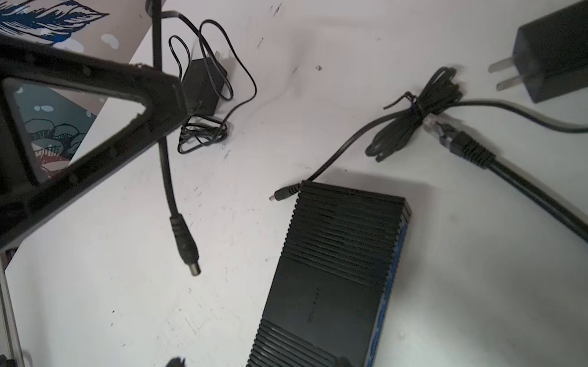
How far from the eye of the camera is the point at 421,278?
7.13 inches

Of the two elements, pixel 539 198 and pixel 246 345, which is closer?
pixel 539 198

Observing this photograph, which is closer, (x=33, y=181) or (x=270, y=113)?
(x=33, y=181)

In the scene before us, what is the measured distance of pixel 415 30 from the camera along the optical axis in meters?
0.241

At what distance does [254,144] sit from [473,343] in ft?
0.664

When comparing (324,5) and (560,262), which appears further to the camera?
(324,5)

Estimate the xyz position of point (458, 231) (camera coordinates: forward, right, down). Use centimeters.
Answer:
(18.2, 9.3, 2.6)

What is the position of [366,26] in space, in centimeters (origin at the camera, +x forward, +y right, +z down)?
(26.2, 5.7, -12.0)

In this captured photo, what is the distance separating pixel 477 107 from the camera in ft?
0.664

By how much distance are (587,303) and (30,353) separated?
50.8 centimetres

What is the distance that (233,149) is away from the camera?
11.05 inches

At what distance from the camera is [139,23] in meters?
0.488

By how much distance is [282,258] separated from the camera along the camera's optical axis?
0.633 feet

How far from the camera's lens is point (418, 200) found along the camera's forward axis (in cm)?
19.7

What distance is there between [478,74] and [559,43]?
4.1cm

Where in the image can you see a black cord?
(163, 163)

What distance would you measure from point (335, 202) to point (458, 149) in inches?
2.97

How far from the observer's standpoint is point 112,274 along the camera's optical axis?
298 mm

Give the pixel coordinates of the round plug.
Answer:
(187, 254)
